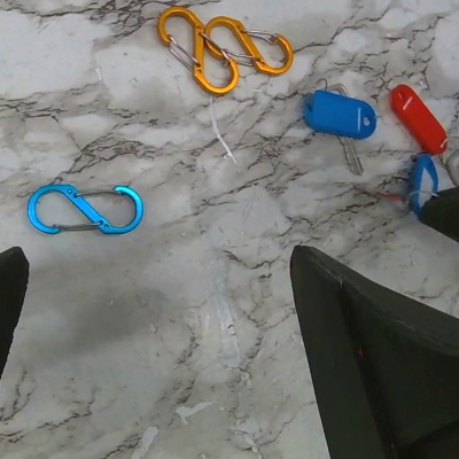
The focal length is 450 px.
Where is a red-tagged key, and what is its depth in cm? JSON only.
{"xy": [407, 103], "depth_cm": 26.1}
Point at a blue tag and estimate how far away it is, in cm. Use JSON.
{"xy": [331, 114], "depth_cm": 24.4}
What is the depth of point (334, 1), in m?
0.26
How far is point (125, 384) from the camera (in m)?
0.21
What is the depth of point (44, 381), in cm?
19.8
